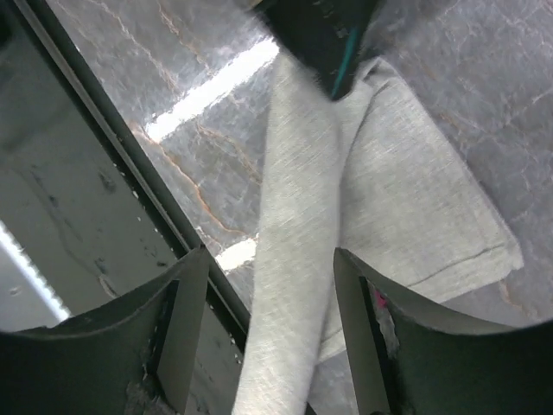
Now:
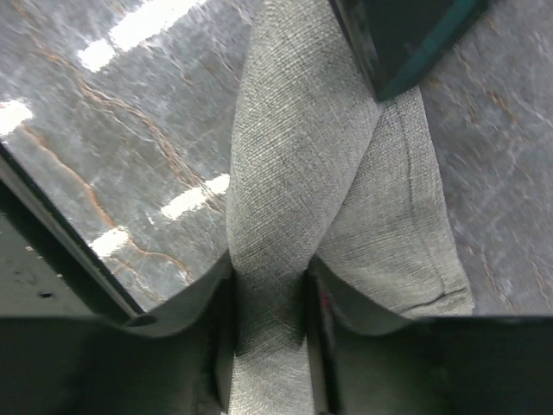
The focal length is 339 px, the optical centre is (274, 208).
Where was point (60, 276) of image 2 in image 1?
[172, 250]
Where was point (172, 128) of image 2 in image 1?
[248, 147]
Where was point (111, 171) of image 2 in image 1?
[211, 176]
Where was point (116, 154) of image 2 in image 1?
[214, 165]
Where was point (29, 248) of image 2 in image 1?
[156, 230]
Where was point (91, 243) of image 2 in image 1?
[194, 225]
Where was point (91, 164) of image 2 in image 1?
[199, 172]
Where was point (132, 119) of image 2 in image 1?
[225, 144]
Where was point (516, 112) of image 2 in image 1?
[458, 124]
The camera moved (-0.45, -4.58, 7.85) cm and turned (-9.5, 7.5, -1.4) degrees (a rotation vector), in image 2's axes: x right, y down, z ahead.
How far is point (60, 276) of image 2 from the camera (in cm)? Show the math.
Same point in image 1: (172, 250)
Lens distortion: small
Without the rotation = (172, 250) rotated by (9.5, -7.5, 1.4) degrees = (122, 191)
Parallax in y = 191 - 276 = -85 px
Pixels from centre = 191 - 208 = -17 px
Depth = (focal length * move down - pixels from centre * move ahead) / parallax = (339 * (-4.58) - (-17) * 7.85) / (-85) = (-1552.62 - (-133.45)) / (-85) = -1419.17 / (-85) = 16.7 cm
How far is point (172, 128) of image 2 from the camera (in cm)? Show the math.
Same point in image 1: (248, 147)
Lens distortion: small
Without the rotation = (248, 147) rotated by (9.5, -7.5, 1.4) degrees = (203, 84)
Parallax in y = 84 - 128 = -44 px
Pixels from centre = 84 - 208 = -124 px
Depth = (focal length * move down - pixels from centre * move ahead) / parallax = (339 * (-4.58) - (-124) * 7.85) / (-44) = (-1552.62 - (-973.4)) / (-44) = -579.22 / (-44) = 13.2 cm
